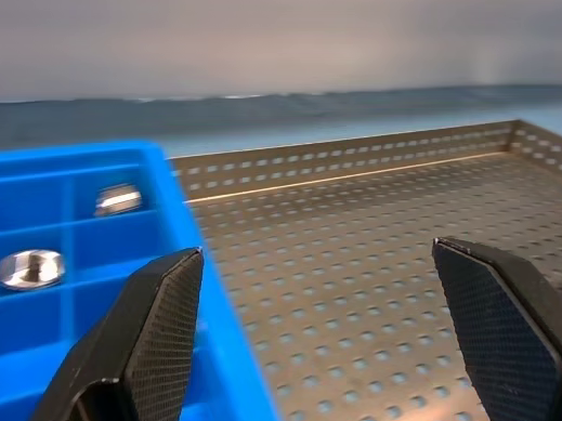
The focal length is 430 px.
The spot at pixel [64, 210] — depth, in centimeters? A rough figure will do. 26
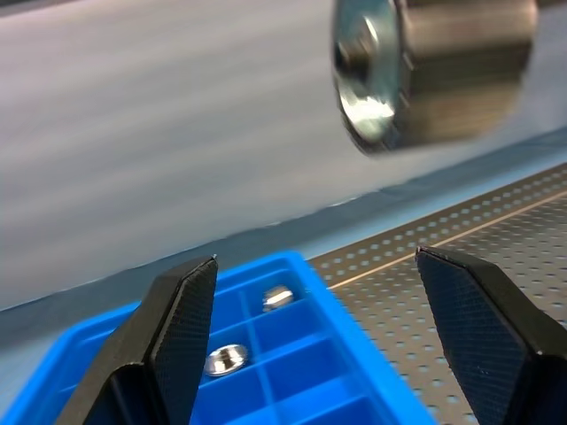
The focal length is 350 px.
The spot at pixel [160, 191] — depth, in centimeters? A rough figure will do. 55
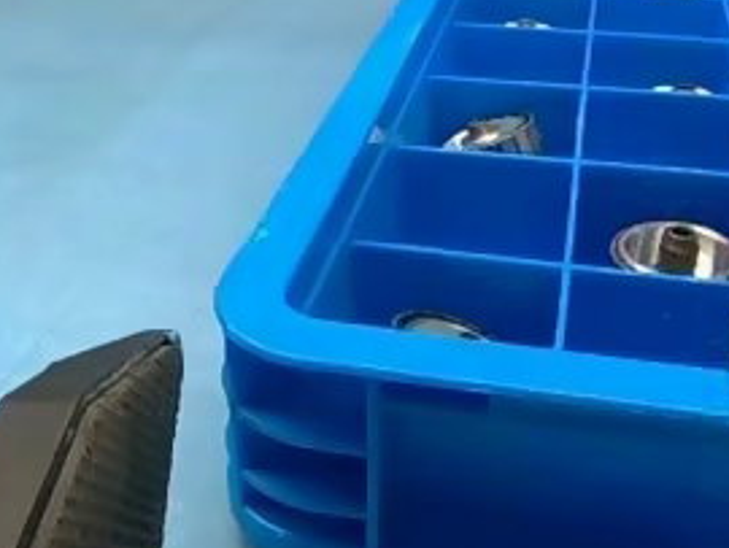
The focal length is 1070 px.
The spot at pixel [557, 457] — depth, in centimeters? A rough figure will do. 18
